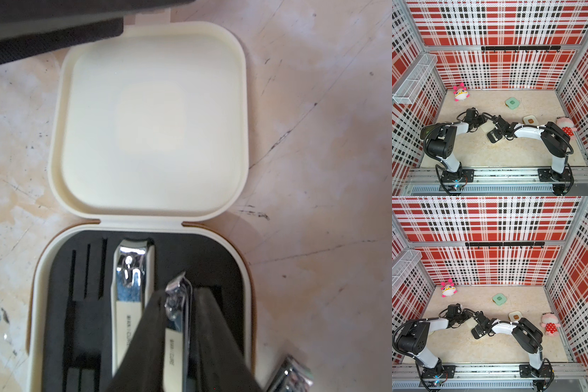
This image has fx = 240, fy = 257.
Q: in the end effector's frame, how should the end effector translate to align with the lid near [152, 123]? Measure in millimetres.
Answer: left by 15, up by 53
What is the two-direction offset between the gripper axis and the black tray near [204, 255]? Measure in millimetres.
Answer: right by 13, up by 2
